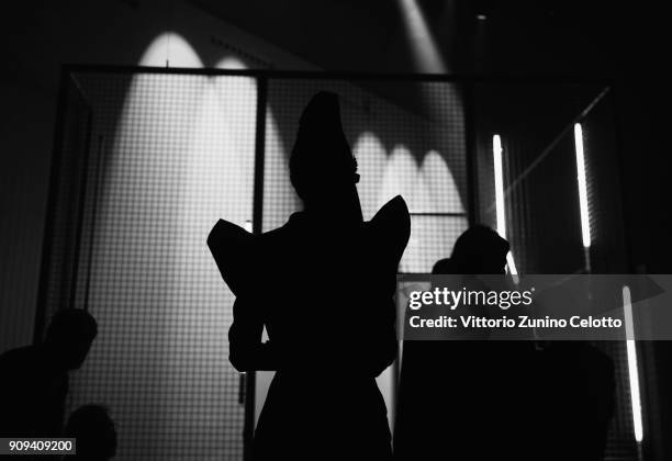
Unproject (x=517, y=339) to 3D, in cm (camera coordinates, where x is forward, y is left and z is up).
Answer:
(132, -36, -22)

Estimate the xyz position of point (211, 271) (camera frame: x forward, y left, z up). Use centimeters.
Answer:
(498, 94, -31)

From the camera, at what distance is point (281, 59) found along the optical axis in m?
6.14

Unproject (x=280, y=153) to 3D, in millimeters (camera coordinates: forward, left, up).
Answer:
(5445, 456, 637)

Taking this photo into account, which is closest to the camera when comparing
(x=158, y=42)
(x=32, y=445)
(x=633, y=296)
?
(x=32, y=445)

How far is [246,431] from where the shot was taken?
9.75 feet

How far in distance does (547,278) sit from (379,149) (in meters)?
2.87

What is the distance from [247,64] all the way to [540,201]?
2.85m

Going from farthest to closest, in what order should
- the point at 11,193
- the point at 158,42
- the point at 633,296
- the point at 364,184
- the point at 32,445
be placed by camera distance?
the point at 364,184 > the point at 158,42 > the point at 11,193 > the point at 633,296 > the point at 32,445

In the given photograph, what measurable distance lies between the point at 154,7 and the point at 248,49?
1.00 meters

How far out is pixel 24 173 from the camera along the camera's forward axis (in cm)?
400

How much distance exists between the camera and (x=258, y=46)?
5930 mm

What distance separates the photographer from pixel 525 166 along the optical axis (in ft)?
15.5

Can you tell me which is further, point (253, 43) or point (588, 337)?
point (253, 43)

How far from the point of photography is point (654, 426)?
3.56m

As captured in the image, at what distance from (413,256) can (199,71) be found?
3.77 meters

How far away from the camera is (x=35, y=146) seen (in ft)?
13.5

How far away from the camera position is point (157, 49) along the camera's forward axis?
198 inches

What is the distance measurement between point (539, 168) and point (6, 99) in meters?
3.43

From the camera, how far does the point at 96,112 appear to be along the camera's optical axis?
429cm

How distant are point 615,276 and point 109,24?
3728 millimetres

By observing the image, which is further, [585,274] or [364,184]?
[364,184]

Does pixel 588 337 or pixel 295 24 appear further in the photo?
pixel 295 24
